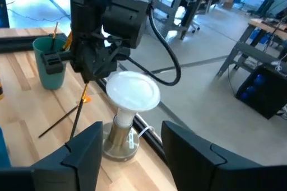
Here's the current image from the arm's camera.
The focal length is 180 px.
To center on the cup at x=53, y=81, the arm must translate left.
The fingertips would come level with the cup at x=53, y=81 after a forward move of 0.376 m.
